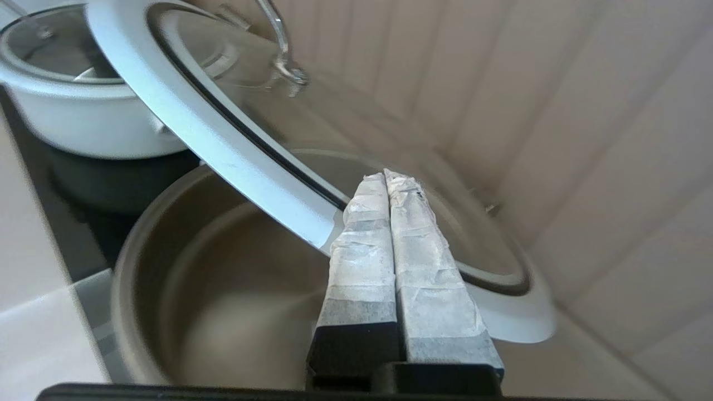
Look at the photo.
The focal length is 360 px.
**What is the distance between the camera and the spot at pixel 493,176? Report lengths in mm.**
Looks like 432 mm.

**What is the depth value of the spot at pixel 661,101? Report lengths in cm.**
Around 28.2 cm.

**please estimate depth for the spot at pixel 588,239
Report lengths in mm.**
Somewhere near 368 mm.

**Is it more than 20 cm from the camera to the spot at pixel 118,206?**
yes

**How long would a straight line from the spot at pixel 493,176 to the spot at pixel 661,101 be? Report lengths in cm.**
Close to 17.6 cm.

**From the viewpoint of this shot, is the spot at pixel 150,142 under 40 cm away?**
no

